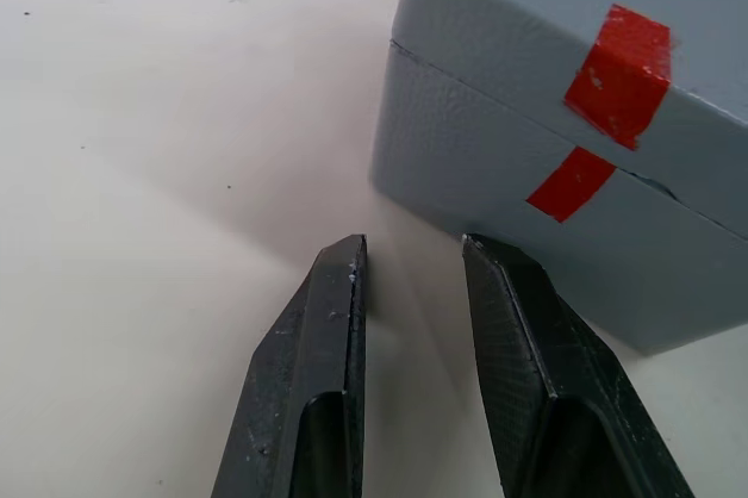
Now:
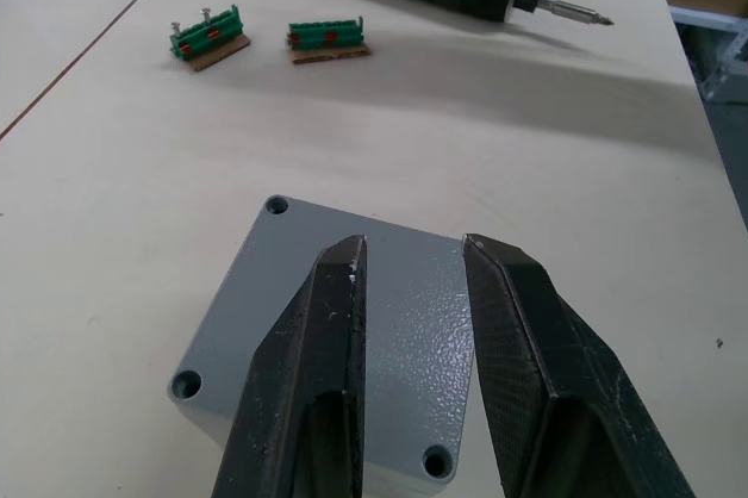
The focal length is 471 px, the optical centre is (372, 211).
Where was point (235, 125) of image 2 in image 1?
out of view
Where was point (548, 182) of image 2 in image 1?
out of view
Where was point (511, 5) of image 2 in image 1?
out of view
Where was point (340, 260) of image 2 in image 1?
on the gripper
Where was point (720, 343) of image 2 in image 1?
out of view
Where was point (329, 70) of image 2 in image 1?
out of view
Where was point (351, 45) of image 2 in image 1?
out of view
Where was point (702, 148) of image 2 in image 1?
out of view
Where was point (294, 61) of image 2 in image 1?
out of view
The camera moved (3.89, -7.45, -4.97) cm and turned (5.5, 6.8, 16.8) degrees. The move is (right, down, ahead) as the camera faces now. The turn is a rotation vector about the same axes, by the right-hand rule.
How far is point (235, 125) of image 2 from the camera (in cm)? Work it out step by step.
Match in image 1: out of view, so can't triangulate
Estimated depth ~ 26.3 cm
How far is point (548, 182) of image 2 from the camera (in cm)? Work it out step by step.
Match in image 1: out of view, so can't triangulate
Estimated depth ~ 24.7 cm
